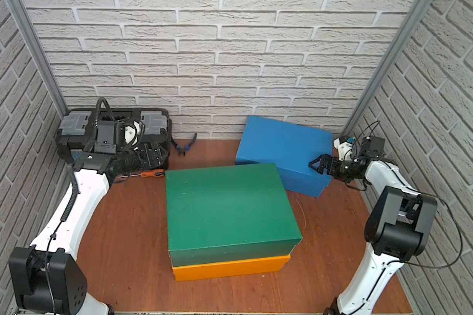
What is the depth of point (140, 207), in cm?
101.7
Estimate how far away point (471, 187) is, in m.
0.676
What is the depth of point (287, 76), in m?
1.035
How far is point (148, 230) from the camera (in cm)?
95.9
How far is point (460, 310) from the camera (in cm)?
71.2
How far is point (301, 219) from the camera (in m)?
0.994
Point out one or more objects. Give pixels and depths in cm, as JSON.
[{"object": "orange shoebox", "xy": [182, 272], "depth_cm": 78.3}]
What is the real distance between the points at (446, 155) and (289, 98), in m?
0.531
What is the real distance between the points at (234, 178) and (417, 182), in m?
0.561
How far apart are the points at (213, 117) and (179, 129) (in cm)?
16.0
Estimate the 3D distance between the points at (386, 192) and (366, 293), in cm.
23.3
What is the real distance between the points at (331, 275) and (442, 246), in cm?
29.7
